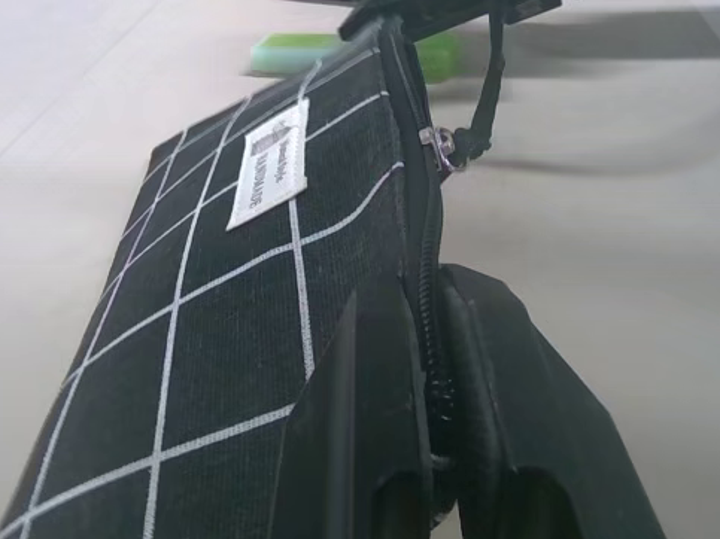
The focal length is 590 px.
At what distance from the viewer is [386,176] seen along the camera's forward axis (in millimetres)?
130

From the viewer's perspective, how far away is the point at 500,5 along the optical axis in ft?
0.721

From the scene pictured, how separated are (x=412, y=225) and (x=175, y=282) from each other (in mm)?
85

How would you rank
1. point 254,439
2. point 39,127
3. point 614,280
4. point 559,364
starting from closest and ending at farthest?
point 559,364, point 254,439, point 614,280, point 39,127

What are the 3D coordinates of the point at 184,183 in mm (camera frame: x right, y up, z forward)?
(-67, 33, 226)

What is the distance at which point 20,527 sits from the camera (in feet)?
0.458

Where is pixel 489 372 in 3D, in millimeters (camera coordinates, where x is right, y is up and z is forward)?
(15, -12, 66)

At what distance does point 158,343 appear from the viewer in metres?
0.153

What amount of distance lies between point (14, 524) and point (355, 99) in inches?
5.46

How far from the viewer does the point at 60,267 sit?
0.260 m

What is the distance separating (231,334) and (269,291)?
1.3cm

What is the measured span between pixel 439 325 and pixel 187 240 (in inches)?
4.80

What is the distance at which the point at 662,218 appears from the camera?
222 millimetres

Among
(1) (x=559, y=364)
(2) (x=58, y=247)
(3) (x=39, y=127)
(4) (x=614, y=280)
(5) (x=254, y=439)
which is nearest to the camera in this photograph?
(1) (x=559, y=364)

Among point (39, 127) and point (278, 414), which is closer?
point (278, 414)

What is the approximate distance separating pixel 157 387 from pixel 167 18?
0.405 metres

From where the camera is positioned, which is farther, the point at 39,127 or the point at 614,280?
the point at 39,127

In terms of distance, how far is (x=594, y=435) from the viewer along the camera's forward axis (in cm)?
6.2

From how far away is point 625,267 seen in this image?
0.207 meters

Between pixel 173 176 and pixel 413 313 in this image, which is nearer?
pixel 413 313

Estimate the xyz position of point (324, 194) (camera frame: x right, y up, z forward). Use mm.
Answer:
(-9, 19, 145)

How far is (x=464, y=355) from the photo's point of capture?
7.1cm
